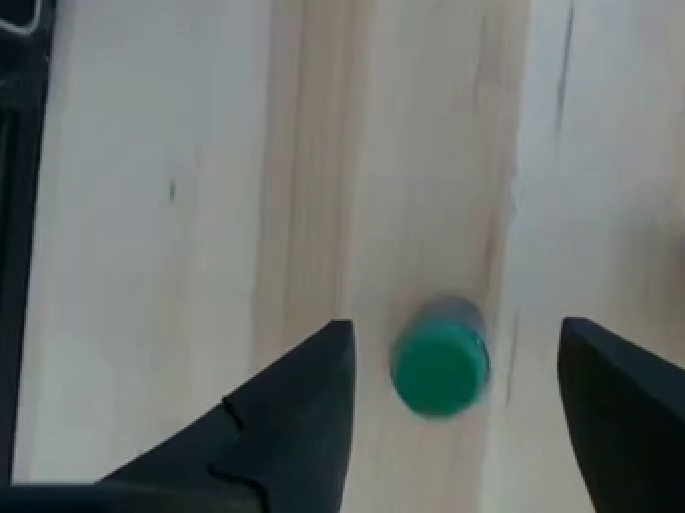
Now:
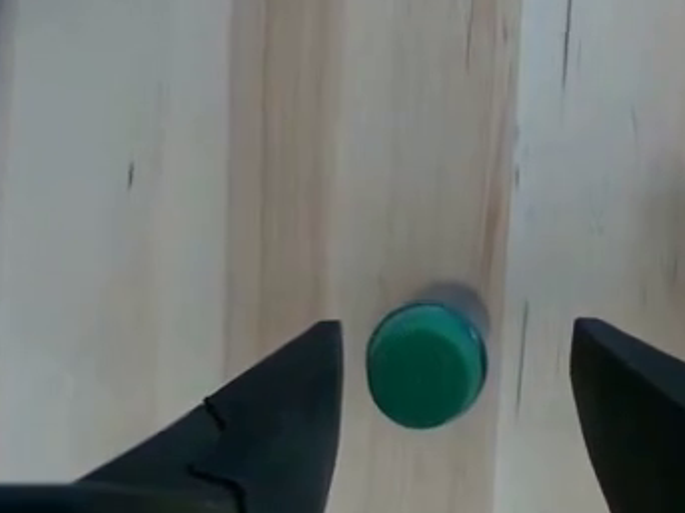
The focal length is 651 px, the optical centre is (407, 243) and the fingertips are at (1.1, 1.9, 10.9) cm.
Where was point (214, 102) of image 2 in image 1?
[249, 127]
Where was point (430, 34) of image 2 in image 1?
[443, 83]
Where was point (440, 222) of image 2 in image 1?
[446, 244]
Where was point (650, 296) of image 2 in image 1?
[625, 313]
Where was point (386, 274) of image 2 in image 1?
[397, 285]
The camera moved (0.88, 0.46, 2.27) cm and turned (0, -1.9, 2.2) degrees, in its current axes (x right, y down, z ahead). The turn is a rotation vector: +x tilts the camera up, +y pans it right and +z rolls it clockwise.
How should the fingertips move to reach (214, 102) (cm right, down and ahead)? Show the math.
Match in image 1: (249, 127)
Lens distortion: small
Without the rotation = (249, 127) rotated by (0, 1.9, -2.2) degrees = (267, 134)
Shift in x = 267 - 214 = 53 px
Pixels from centre = 267 - 407 = -140 px
Depth = (focal length * move right - pixels from centre * move ahead) / shift = (651 * 0.88 - (-140) * 2.27) / 53 = (572.88 - (-317.8)) / 53 = 890.68 / 53 = 16.8 cm
Right of the camera = (x - centre x) * depth / focal length = (214 - 407) * 16.8 / 651 = -5.0 cm
Down from the camera = (y - centre y) * depth / focal length = (102 - 243) * 16.8 / 651 = -3.6 cm
Offset = (right, down, depth) - fingertips = (-5.0, -3.6, 16.8) - (1.1, 1.9, 10.9) = (-6.1, -5.5, 5.9) cm
Would the fingertips close on that exact spot? no
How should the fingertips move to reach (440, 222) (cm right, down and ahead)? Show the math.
Match in image 1: (446, 244)
Lens distortion: small
Without the rotation = (446, 244) rotated by (0, 1.9, -2.2) degrees = (468, 242)
Shift in x = 468 - 440 = 28 px
Pixels from centre = 468 - 407 = 61 px
Depth = (focal length * move right - pixels from centre * move ahead) / shift = (651 * 0.88 - 61 * 2.27) / 28 = (572.88 - 138.47) / 28 = 434.41 / 28 = 15.5 cm
Right of the camera = (x - centre x) * depth / focal length = (440 - 407) * 15.5 / 651 = 0.8 cm
Down from the camera = (y - centre y) * depth / focal length = (222 - 243) * 15.5 / 651 = -0.5 cm
Offset = (right, down, depth) - fingertips = (0.8, -0.5, 15.5) - (1.1, 1.9, 10.9) = (-0.3, -2.4, 4.6) cm
Would the fingertips close on that exact spot? no
